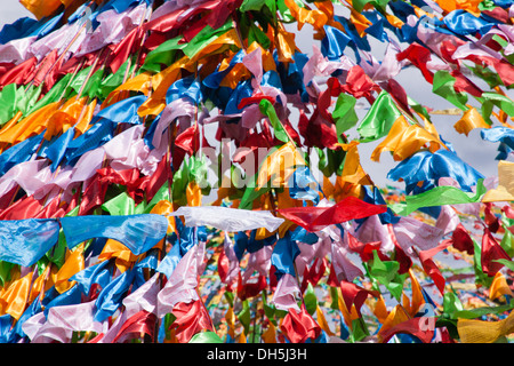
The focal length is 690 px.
Between the spot at pixel (27, 175) and the green ribbon @ (439, 198), the greater distance from the camera belongs to the spot at pixel (27, 175).
Between the spot at pixel (122, 0) and the spot at pixel (125, 158), the greater distance from the camera belongs to the spot at pixel (122, 0).
Measured in 3D, the distance from the green ribbon @ (439, 198) to the spot at pixel (122, 0) is 1.45 meters.
